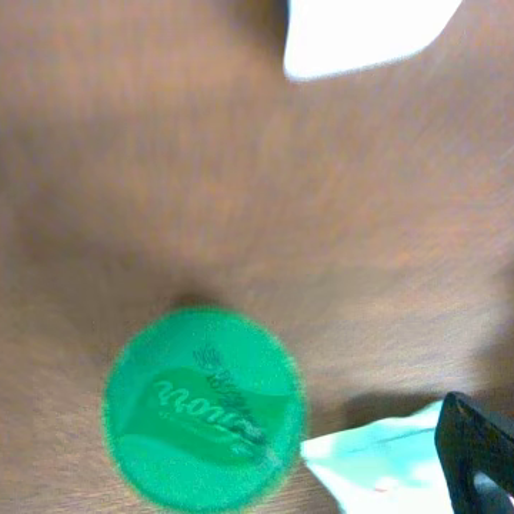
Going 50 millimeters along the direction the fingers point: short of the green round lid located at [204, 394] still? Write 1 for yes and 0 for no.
0

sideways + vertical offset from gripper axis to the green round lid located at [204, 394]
left 3 millimeters, down 21 millimeters

